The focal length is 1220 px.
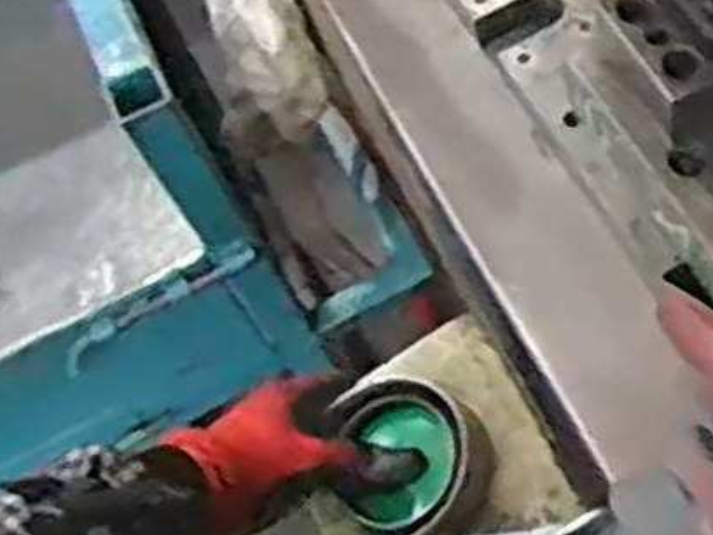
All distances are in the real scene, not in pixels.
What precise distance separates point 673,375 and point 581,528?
14.2 cm

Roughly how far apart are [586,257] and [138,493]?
11.91 inches

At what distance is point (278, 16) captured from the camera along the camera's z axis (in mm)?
965

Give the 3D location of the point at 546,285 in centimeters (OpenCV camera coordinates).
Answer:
(11.5, 1.2, 73.3)

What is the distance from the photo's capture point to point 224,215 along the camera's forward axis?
102.8 centimetres

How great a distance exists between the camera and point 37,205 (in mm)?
1356

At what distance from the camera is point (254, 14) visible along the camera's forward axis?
963 mm

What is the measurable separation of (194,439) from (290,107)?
449 millimetres

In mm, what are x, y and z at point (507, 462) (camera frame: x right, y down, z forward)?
(85, 109, 689)

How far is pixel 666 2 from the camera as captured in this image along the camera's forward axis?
549mm

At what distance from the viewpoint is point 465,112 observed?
78.7cm

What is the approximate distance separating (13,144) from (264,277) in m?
0.511

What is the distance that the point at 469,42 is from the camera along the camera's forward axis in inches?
31.09

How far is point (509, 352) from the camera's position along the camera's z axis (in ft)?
2.325

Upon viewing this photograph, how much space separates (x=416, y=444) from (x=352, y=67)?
0.321 m

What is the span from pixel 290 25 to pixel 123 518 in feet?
1.730

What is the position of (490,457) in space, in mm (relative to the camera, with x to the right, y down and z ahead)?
(76, 107, 696)

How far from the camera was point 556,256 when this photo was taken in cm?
73.1
